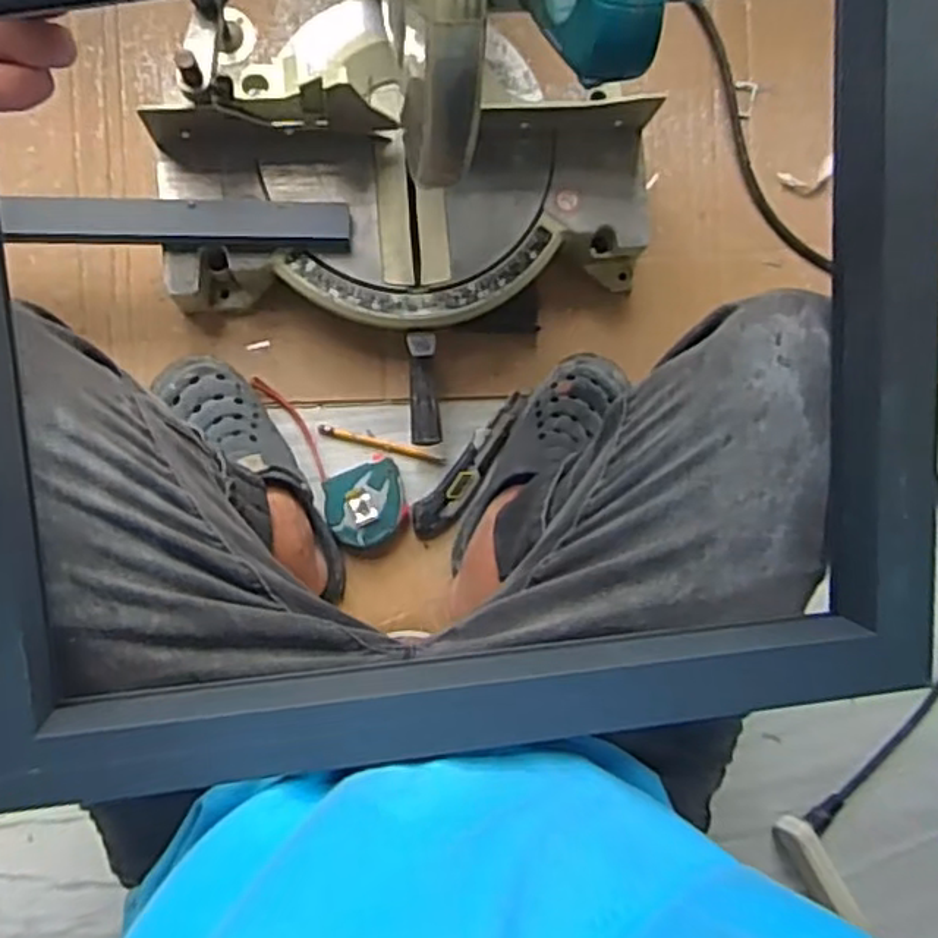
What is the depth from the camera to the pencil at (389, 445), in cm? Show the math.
Opposite edges: (317, 428), (445, 460)
Physical span across the line of sight ≈ 13.5 cm
Span in pixels = √((445 − 317)² + (460 − 428)²) = 132 px
Focal length ≈ 840 px
Depth = focal length × physical span / span in pixels = 840 × 13.5 / 132 = 85.9 cm
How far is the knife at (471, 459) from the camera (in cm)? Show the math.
Opposite edges: (526, 398), (413, 531)
Physical span across the line of sight ≈ 18.1 cm
Span in pixels = √((526 − 413)² + (531 − 398)²) = 175 px
Depth = focal length × physical span / span in pixels = 840 × 18.1 / 175 = 86.9 cm
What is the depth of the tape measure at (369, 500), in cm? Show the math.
Opposite edges: (366, 461), (366, 553)
Physical span across the line of sight ≈ 9.3 cm
Span in pixels = 553 − 461 = 92 px
Depth = focal length × physical span / span in pixels = 840 × 9.3 / 92 = 84.9 cm
